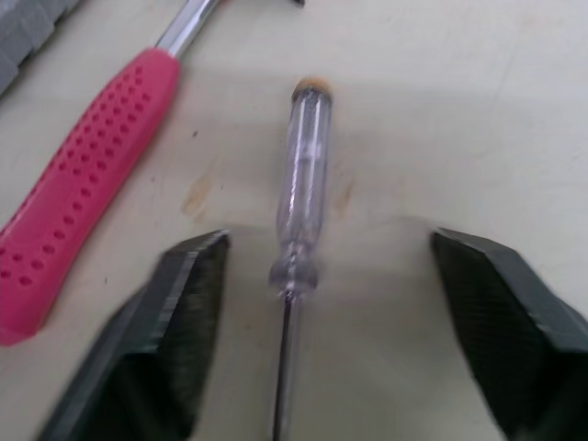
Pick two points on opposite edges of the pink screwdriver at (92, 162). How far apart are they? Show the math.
True size ≈ 2.1 cm
Edge pixels: (62, 144), (123, 180)
Size in the image = √((123 - 62)² + (180 - 144)²) = 71 px
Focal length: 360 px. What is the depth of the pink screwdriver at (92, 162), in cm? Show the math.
Depth = focal length × true size / size in the image = 360 × 2.1 / 71 = 10.6 cm
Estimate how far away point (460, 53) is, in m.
0.133
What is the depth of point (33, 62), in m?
0.141
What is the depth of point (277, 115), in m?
0.123
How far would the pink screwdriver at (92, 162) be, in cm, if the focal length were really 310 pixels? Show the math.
Depth = focal length × true size / size in the image = 310 × 2.1 / 71 = 9.2 cm
